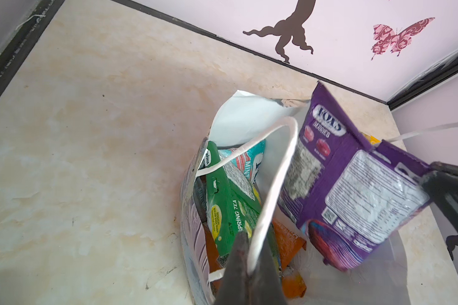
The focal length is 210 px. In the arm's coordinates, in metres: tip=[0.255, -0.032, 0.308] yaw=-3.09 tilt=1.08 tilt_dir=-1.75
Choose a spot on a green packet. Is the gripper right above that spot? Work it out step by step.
Green packet: at (232, 197)
Where the gripper would land: (169, 262)
Error right in the picture: about 0.039 m
Error up in the picture: about 0.055 m
Picture right, in the arm's axes = (cos(yaw), sin(yaw)) = (cos(-3.09), sin(-3.09)) = (-0.999, -0.052)
Picture up, in the arm's axes = (-sin(yaw), cos(yaw)) = (0.052, -0.999)
Move = error right * picture right + error up * picture up = 0.039 * (-0.999, -0.052) + 0.055 * (0.052, -0.999) = (-0.036, -0.057) m
New position = tip + move = (0.255, -0.032) + (-0.036, -0.057) = (0.219, -0.089) m
Length of the move = sqrt((-0.036)^2 + (-0.057)^2) = 0.067 m
Lined up (within 0.02 m)? 0.067 >= 0.02, so no
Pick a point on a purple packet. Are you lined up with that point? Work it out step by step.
Purple packet: at (350, 194)
Where the gripper would land: (169, 262)
Error right in the picture: about 0.122 m
Error up in the picture: about 0.045 m
Picture right, in the arm's axes = (cos(yaw), sin(yaw)) = (cos(-3.09), sin(-3.09)) = (-0.999, -0.052)
Picture up, in the arm's axes = (-sin(yaw), cos(yaw)) = (0.052, -0.999)
Move = error right * picture right + error up * picture up = 0.122 * (-0.999, -0.052) + 0.045 * (0.052, -0.999) = (-0.120, -0.051) m
New position = tip + move = (0.255, -0.032) + (-0.120, -0.051) = (0.135, -0.083) m
Length of the move = sqrt((-0.120)^2 + (-0.051)^2) = 0.130 m
Lined up (within 0.02 m)? 0.130 >= 0.02, so no
